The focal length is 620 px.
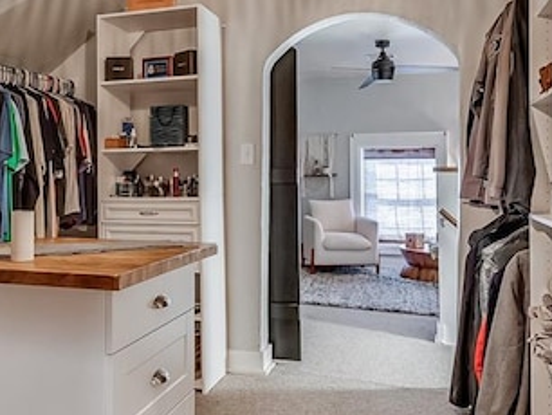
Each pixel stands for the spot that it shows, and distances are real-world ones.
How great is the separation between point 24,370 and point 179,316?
545 millimetres

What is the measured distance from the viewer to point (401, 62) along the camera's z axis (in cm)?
678

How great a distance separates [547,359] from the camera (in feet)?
6.93

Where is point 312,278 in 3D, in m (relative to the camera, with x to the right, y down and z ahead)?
(0.38, 0.76, 6.90)

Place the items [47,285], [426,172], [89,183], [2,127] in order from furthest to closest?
1. [426,172]
2. [89,183]
3. [2,127]
4. [47,285]

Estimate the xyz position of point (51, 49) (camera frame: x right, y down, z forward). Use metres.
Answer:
(-1.40, -0.98, 3.70)

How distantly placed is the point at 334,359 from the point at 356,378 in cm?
36

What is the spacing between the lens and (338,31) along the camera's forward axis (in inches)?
210

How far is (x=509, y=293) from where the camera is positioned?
254cm

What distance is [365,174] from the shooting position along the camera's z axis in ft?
26.6

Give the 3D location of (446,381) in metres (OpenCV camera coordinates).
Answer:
(0.92, 0.94, 3.60)

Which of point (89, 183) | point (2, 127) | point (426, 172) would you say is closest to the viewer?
point (2, 127)

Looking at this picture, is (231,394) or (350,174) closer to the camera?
(231,394)

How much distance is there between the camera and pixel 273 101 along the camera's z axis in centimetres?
392

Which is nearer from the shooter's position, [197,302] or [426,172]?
[197,302]

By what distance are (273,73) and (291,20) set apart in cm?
39

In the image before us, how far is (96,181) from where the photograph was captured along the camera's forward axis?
3683 mm

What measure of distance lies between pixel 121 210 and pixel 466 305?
72.8 inches

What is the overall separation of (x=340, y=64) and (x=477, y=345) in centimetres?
460

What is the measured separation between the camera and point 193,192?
3.45 metres

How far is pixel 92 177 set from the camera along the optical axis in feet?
12.0

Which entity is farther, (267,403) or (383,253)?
(383,253)

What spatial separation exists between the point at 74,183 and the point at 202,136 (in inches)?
31.9
